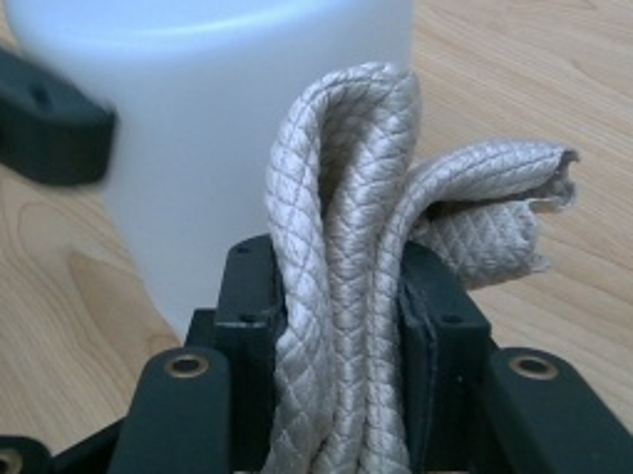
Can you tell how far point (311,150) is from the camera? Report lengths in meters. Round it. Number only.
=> 0.08
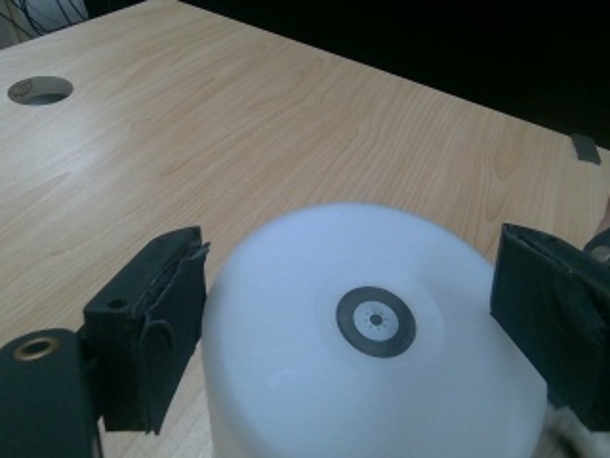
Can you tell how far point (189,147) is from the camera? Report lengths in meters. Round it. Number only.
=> 0.33
